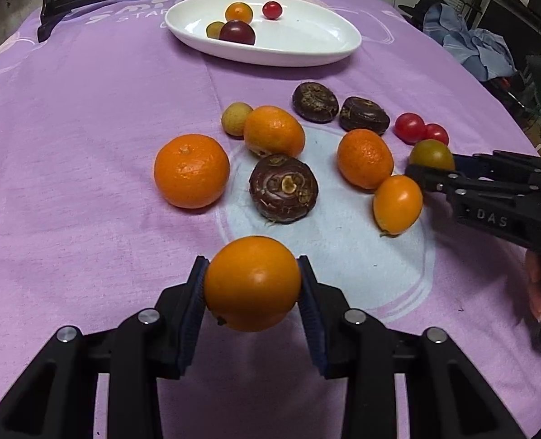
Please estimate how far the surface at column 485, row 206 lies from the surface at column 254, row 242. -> The direct distance between the surface at column 485, row 206 and the surface at column 254, row 242 works out to 12.8 cm.
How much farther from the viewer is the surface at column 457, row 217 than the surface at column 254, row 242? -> Taking the surface at column 254, row 242 as the reference, the surface at column 457, row 217 is farther away by 3.5 cm.
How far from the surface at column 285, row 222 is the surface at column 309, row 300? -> Taking depth into account, the surface at column 309, row 300 and the surface at column 285, row 222 are 8.6 cm apart.
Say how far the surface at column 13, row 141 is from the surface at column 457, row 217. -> As the crow flies, the surface at column 13, row 141 to the surface at column 457, row 217 is 35.7 cm.
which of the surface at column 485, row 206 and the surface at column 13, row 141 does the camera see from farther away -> Of the pair the surface at column 485, row 206 and the surface at column 13, row 141, the one farther out is the surface at column 13, row 141.
